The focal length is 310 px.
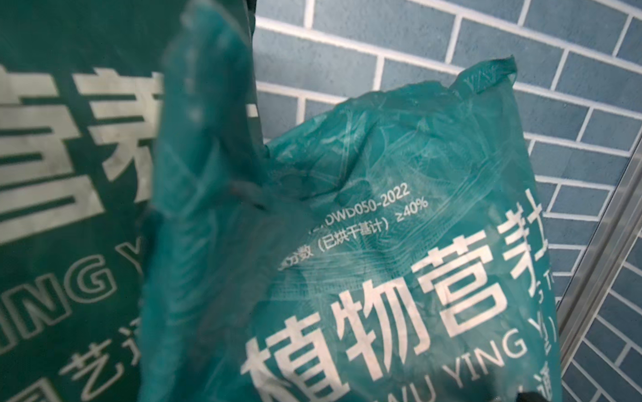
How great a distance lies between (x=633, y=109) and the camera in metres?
0.34

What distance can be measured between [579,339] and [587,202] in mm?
205

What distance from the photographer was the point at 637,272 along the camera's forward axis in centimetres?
35.7

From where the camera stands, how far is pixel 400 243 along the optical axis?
0.10 metres

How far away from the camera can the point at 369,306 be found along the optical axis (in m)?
0.09

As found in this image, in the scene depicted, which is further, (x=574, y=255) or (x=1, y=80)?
(x=574, y=255)

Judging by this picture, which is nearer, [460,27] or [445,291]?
[445,291]

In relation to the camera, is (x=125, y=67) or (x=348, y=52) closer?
(x=125, y=67)

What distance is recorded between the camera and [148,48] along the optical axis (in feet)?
0.32

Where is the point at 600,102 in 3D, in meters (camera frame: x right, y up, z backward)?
(0.321, 0.105, -0.327)

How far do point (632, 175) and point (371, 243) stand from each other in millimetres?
468

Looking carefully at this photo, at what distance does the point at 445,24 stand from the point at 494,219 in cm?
24.2

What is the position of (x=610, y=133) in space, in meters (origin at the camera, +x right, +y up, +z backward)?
(0.354, 0.078, -0.344)

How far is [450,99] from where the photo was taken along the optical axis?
11.7 cm

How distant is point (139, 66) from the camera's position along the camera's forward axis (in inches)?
3.69

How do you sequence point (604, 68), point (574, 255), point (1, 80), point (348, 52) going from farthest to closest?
point (574, 255) > point (604, 68) > point (348, 52) > point (1, 80)

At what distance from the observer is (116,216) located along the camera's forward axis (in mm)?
85

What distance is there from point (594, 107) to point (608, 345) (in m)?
0.31

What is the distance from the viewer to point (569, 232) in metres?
0.39

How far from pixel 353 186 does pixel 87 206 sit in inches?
2.70

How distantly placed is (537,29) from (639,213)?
0.897 ft

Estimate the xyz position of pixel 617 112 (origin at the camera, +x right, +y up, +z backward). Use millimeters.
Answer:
(353, 99, -336)

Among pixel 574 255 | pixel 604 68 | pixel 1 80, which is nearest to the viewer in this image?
pixel 1 80
